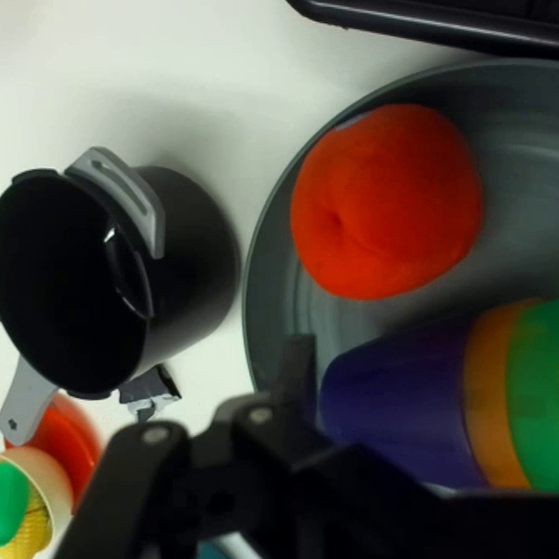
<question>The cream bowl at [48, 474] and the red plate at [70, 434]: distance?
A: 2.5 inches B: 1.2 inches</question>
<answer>B</answer>
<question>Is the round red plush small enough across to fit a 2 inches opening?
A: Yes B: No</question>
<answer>B</answer>
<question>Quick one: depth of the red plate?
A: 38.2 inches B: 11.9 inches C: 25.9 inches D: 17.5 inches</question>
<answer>D</answer>
